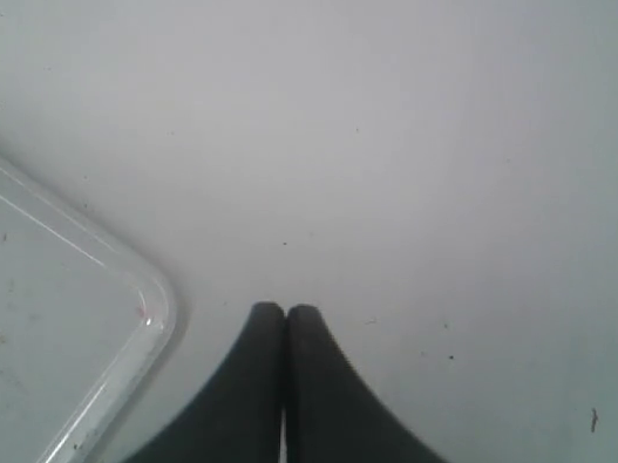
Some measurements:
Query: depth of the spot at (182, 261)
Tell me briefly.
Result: It's roughly 345 mm from the lens.
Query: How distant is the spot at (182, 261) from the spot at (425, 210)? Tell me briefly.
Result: The distance is about 165 mm.
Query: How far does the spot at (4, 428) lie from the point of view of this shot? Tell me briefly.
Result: I'd say 302 mm.
